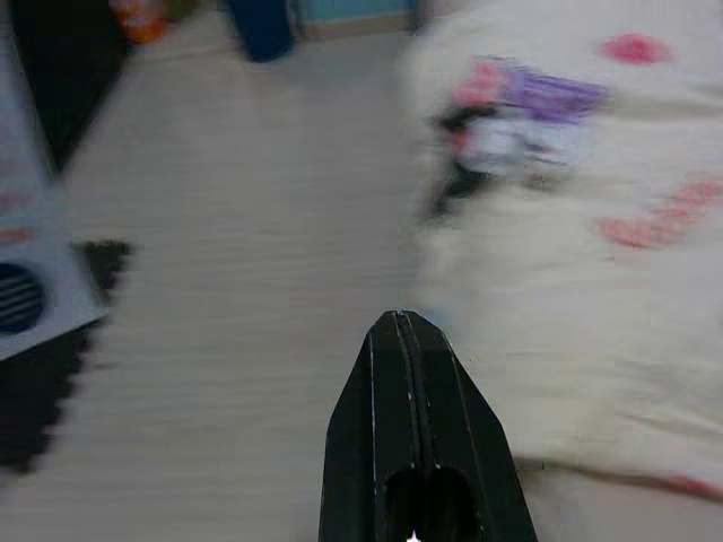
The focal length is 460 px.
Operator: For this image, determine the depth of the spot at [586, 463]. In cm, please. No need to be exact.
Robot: 34 cm
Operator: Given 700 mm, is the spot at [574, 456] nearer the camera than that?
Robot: yes
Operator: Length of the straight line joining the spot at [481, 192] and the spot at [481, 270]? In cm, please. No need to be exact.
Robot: 10 cm
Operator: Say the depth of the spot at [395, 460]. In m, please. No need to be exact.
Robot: 0.07 m
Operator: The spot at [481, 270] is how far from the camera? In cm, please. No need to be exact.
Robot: 44 cm
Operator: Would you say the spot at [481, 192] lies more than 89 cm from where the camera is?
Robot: no
